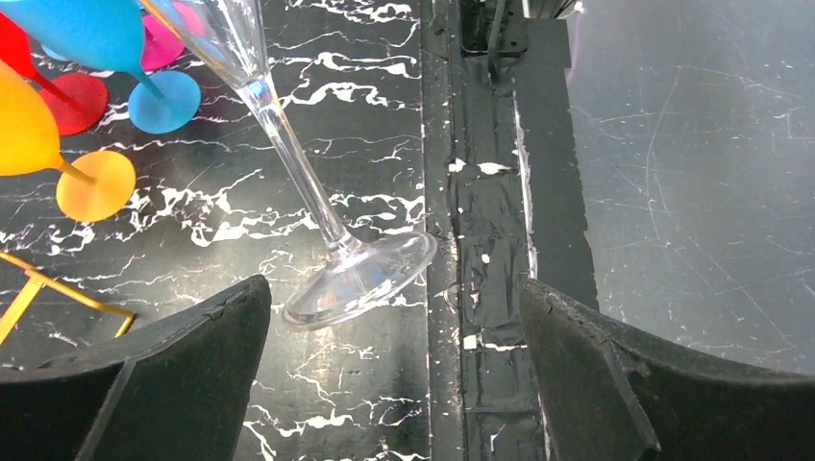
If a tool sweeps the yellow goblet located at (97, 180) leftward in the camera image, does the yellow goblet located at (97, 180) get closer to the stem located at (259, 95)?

no

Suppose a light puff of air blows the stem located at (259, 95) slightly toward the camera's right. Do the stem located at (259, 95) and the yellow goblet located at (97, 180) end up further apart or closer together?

further apart

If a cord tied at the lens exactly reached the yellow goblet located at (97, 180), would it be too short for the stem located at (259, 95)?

no

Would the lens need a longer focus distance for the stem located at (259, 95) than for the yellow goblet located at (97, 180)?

no

